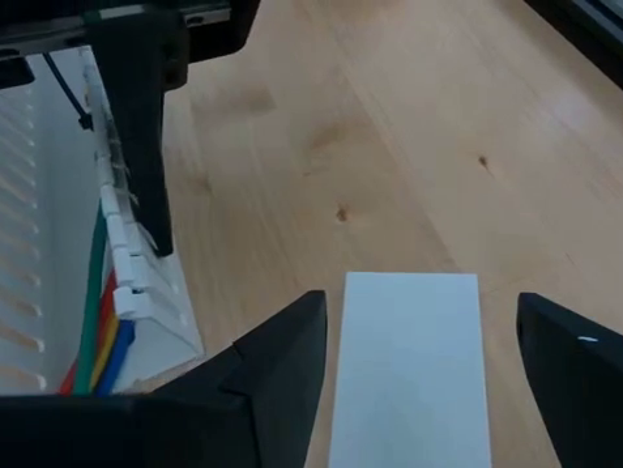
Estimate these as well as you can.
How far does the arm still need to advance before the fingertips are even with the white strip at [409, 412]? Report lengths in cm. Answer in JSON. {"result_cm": 2.3}
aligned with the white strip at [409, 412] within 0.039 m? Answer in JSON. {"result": false}
